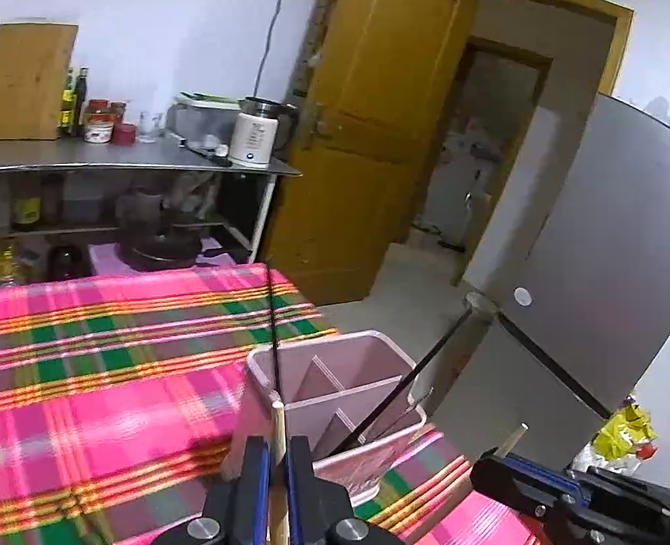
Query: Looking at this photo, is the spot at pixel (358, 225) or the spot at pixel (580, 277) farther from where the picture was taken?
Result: spot at pixel (358, 225)
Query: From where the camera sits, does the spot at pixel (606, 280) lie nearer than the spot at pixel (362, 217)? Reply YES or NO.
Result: YES
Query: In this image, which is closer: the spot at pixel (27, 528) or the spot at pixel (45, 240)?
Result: spot at pixel (27, 528)
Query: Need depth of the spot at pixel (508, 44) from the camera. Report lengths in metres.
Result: 2.69
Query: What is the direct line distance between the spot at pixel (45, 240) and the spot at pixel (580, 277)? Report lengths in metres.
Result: 1.84
